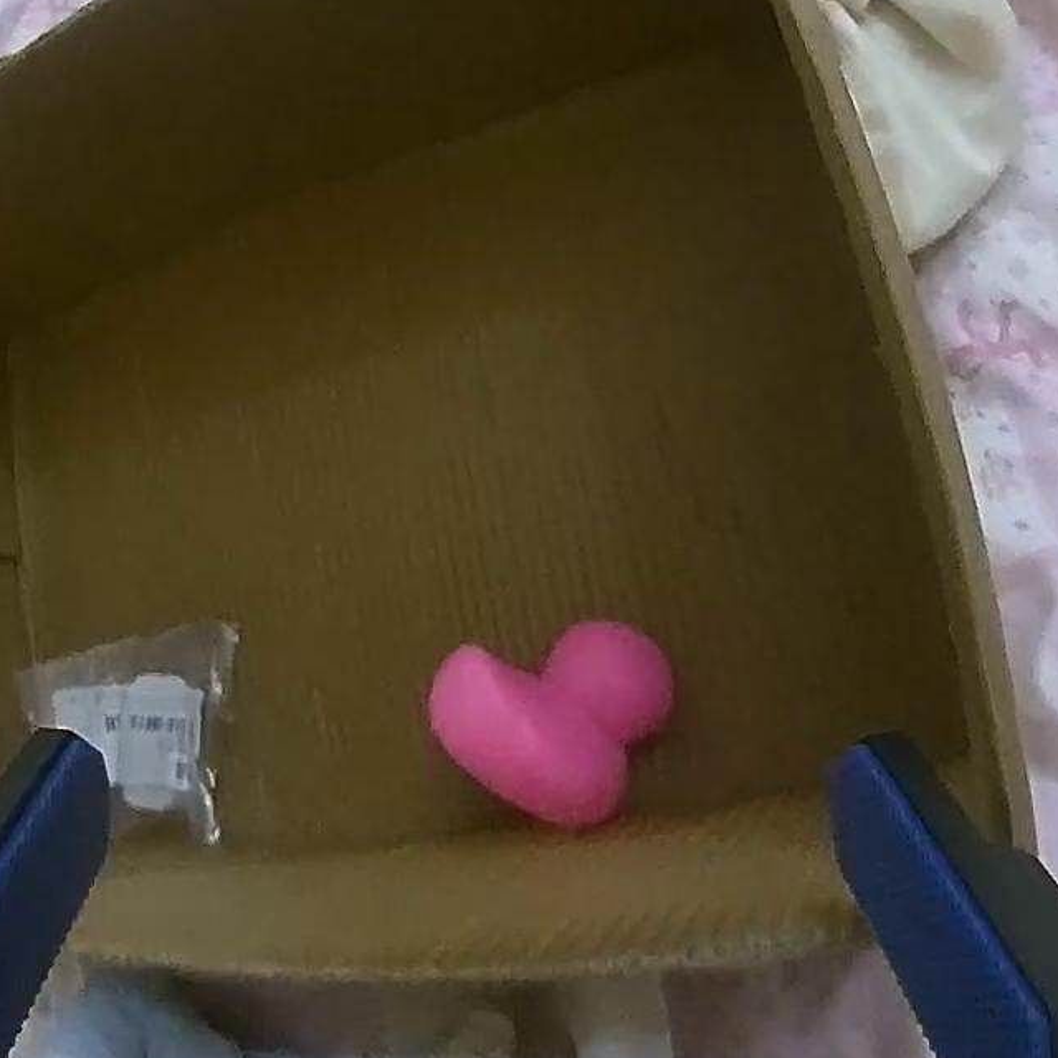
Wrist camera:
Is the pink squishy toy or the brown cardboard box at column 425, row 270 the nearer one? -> The pink squishy toy.
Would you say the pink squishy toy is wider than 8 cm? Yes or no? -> No.
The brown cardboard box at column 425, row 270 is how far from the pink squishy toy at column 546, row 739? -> 12.7 cm.
